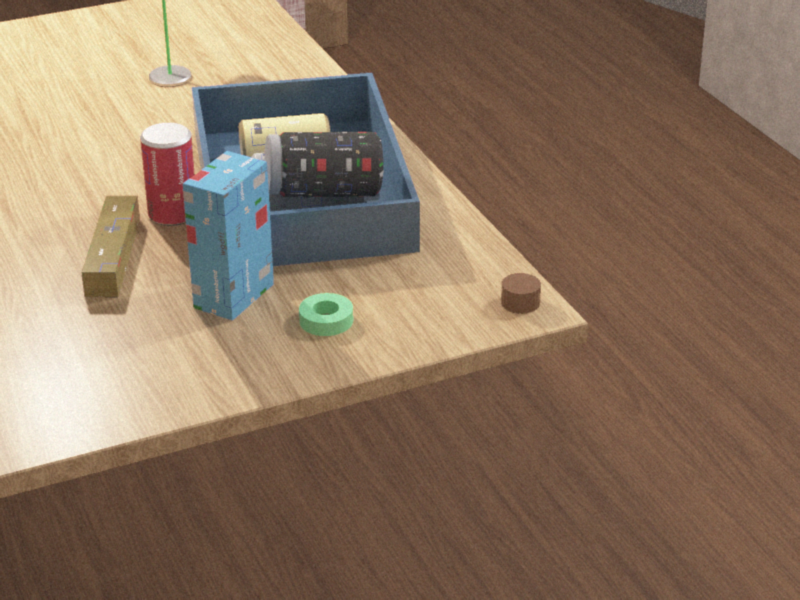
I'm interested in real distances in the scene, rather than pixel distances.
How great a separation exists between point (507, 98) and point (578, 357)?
116.6 centimetres

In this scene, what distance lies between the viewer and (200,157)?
2305mm

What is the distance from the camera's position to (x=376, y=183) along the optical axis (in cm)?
213.9

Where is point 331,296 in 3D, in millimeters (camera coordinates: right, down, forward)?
(-83, -4, 2034)

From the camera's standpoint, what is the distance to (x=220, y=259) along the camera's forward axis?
6.508 feet

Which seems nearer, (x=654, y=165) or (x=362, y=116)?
(x=362, y=116)

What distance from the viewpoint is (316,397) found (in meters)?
1.903

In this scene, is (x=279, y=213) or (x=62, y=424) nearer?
(x=62, y=424)

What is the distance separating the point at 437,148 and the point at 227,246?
2.185 m

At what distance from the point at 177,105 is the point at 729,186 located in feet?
5.939

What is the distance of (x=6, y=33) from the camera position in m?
2.733

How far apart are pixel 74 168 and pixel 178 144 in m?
0.260

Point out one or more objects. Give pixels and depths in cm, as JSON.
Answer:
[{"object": "can", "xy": [166, 171], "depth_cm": 216.6}]

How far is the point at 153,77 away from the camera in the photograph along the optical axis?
2574 millimetres

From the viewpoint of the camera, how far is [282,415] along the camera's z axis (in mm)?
1896

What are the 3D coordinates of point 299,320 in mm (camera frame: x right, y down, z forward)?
(-121, 25, 2019)

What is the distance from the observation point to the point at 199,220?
1969 millimetres

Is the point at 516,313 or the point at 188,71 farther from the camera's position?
the point at 188,71
